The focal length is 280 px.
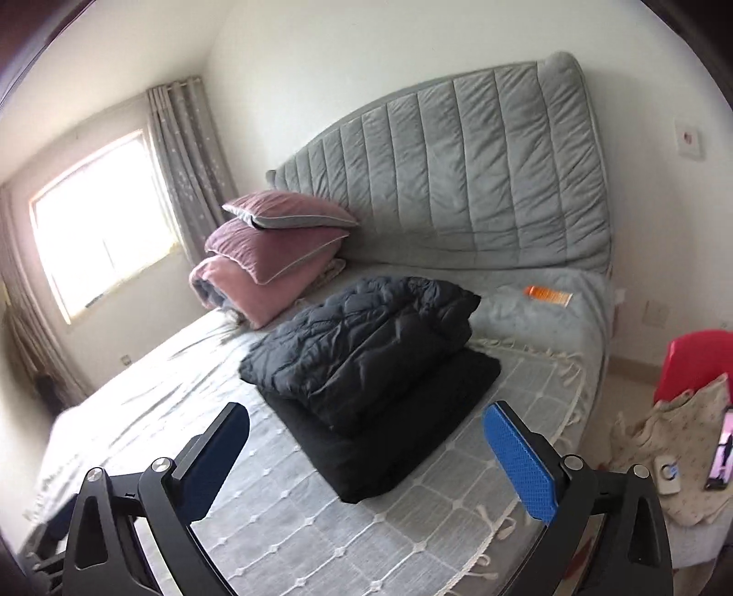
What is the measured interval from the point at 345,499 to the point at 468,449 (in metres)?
0.180

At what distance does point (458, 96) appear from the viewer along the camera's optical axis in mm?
557

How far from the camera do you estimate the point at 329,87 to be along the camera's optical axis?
0.978 m

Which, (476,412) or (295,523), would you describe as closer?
(295,523)

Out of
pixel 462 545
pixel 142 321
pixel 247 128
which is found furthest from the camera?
pixel 142 321

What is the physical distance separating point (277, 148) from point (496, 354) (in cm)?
175.4

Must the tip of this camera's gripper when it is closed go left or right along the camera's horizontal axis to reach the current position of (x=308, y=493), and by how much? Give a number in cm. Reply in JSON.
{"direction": "left", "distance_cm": 8.7}

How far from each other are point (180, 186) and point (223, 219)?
546mm

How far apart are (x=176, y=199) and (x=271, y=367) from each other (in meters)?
2.354

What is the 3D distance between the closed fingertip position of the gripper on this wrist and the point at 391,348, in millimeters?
245

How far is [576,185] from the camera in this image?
1.564 feet

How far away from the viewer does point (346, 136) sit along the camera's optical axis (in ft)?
3.077

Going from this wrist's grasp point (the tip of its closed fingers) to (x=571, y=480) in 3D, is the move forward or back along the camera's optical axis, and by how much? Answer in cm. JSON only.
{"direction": "back", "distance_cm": 7.4}

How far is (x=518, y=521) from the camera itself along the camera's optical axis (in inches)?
9.24

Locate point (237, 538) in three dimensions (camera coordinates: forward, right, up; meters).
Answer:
(0.288, -0.191, -0.315)

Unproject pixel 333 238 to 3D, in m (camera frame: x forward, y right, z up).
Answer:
(1.101, -0.143, 0.336)

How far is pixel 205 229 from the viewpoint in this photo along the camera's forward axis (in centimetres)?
210.8

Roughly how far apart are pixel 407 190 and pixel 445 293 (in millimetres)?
584

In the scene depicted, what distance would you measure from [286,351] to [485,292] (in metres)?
0.537

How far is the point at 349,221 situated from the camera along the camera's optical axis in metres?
1.111

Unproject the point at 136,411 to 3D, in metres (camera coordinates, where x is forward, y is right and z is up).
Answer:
(0.698, -0.805, -0.312)

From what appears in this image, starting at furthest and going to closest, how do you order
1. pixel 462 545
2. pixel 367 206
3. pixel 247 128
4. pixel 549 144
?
pixel 247 128
pixel 367 206
pixel 549 144
pixel 462 545

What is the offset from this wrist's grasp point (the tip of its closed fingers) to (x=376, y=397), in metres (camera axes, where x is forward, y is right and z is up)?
(0.218, 0.009, -0.058)

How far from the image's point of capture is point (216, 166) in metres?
2.086

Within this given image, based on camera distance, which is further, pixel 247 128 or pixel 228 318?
pixel 247 128

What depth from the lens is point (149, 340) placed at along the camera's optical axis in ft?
6.655
